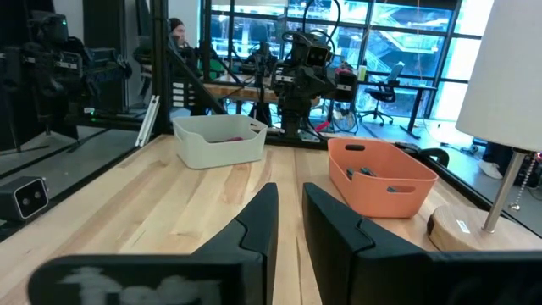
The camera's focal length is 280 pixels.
Distance, please: fingertips to the orange bin located at 386,195.
Answer:
0.369 m
